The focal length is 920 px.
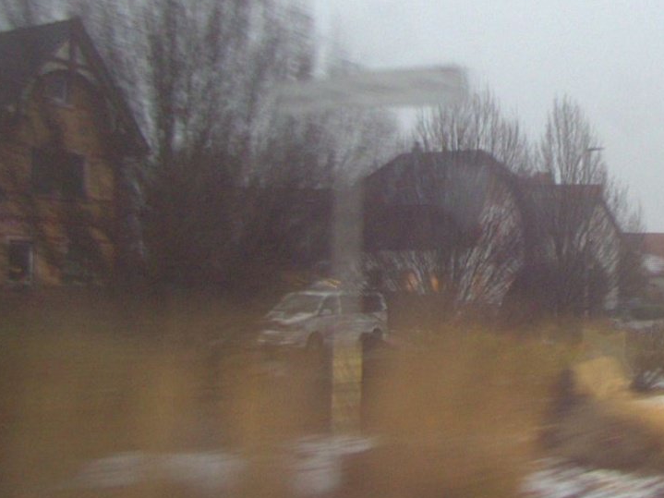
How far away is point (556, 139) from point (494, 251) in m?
5.91

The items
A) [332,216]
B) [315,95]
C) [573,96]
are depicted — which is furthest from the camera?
[573,96]

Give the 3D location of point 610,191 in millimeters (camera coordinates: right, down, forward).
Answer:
(8349, -1680, 26558)

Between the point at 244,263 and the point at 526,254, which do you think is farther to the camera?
the point at 526,254

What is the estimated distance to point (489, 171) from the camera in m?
21.8

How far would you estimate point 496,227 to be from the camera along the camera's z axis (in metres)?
21.1

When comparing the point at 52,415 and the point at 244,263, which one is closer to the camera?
the point at 52,415

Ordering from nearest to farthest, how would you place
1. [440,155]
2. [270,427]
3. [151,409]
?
[151,409] < [270,427] < [440,155]

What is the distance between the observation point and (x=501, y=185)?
21485 mm

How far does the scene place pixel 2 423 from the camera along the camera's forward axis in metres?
4.11

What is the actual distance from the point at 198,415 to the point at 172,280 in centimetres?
678

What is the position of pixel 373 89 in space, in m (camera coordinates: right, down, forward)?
(0.30, -1.04, 6.30)

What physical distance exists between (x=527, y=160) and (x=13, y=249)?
46.3 feet

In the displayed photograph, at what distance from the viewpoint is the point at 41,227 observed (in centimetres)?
1132

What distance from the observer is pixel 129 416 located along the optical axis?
15.0 feet

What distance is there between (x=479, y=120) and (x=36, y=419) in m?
19.0

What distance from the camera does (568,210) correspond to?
2497 centimetres

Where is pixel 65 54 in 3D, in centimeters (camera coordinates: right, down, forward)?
(-259, -186, 989)

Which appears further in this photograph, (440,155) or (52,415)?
(440,155)

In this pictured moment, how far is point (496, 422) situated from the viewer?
29.0 ft

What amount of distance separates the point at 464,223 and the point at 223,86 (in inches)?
588

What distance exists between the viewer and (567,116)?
85.2ft

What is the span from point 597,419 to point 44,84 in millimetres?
7330
